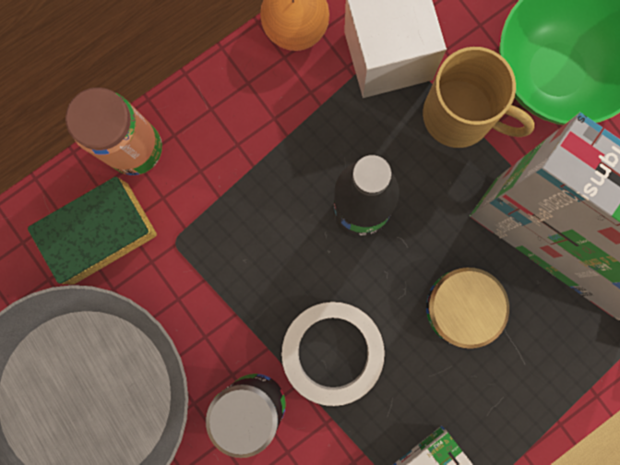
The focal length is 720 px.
> Estimate the extra distance from the camera to the point at (169, 22) compared with the bowl at (576, 56). (in cm) Round it.
28
> For this image, determine the depth of the mug at (472, 98). (in cm) Round it.
80
> whats closer to the camera the point at (254, 0) or the point at (399, 115)
point at (399, 115)
> Depth of the can at (468, 307) from the viewer? (in cm) Round it.
75
> what's the real distance the mug at (472, 98) to the bowl at (576, 56)
(in cm) Round it.
13
> How far away does the point at (613, 288) sit from the point where this was shot? (in cm) Round it.
68
> What's the depth of the point at (280, 34) in this frame? (in cm) Round it.
77
> Work out how far the can at (468, 307) is from the sponge at (91, 232). (in cm) Round it.
41
